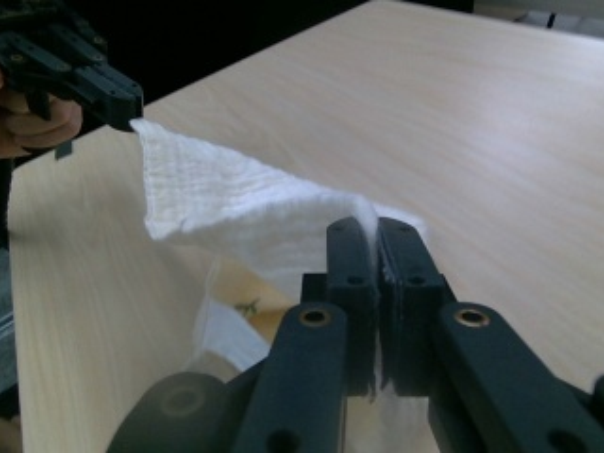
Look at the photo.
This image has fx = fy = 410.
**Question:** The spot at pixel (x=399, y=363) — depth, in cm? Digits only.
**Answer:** 7.7

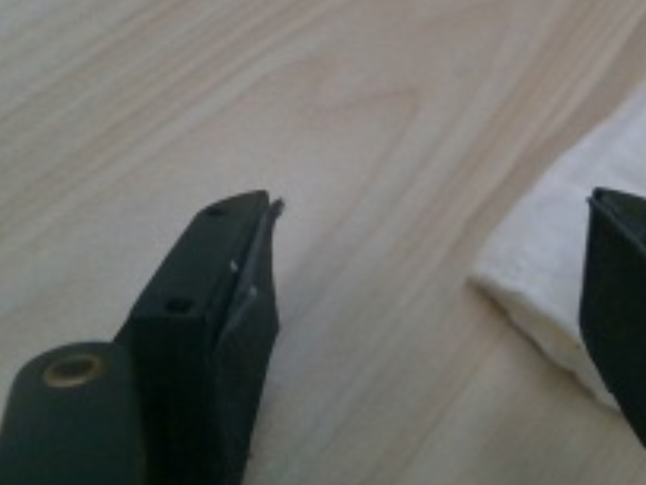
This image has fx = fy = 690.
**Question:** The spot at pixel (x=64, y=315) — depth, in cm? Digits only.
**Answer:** 12.7

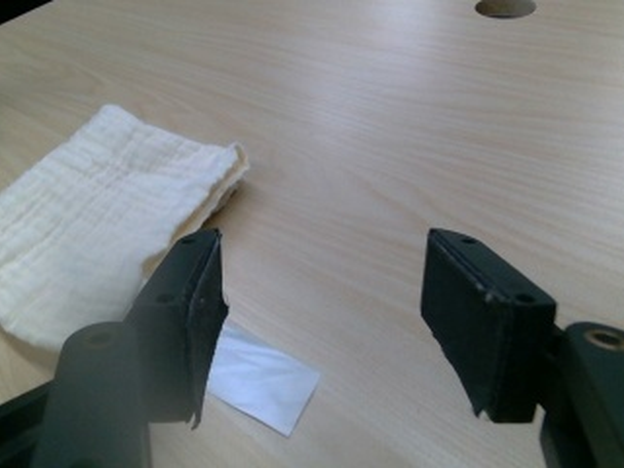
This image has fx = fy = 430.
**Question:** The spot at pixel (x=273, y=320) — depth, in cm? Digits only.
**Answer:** 19.6

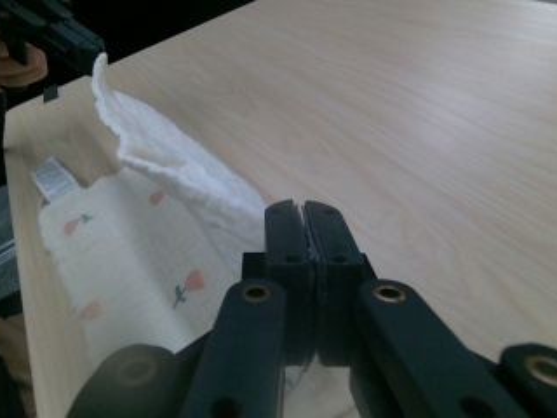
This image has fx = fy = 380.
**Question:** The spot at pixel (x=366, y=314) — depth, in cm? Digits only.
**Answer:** 6.9

